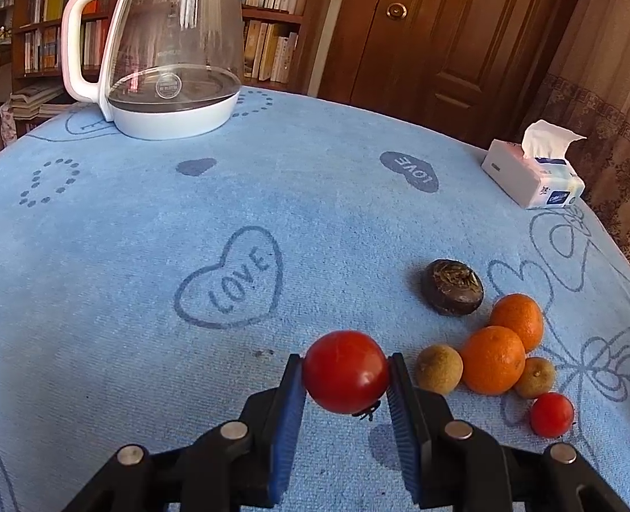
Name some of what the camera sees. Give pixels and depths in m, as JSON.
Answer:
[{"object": "light blue cloth", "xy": [122, 252], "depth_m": 0.194}, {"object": "large red round tomato", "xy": [345, 371], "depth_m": 0.104}]

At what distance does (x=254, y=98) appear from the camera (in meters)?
0.41

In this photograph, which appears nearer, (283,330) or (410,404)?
(410,404)

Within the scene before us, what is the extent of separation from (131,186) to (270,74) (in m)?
1.04

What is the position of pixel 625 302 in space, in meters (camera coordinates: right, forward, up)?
(0.329, 0.262, -0.046)

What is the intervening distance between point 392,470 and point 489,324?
0.369 ft

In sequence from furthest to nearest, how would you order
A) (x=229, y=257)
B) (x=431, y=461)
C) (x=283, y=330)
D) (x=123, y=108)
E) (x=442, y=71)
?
(x=442, y=71) > (x=123, y=108) > (x=229, y=257) > (x=283, y=330) > (x=431, y=461)

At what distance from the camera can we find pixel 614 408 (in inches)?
6.67

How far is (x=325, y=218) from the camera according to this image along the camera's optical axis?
0.26m

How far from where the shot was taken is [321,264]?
0.22m

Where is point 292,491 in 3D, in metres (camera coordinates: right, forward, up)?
(-0.011, 0.121, -0.097)

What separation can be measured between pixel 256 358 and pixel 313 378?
0.07m

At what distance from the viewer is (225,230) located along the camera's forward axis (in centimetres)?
22.7

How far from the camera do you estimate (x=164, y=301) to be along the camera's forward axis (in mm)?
177

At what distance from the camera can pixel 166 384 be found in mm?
145

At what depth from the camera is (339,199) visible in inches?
10.97

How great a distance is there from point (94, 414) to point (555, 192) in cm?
48.2

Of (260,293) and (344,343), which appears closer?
(344,343)
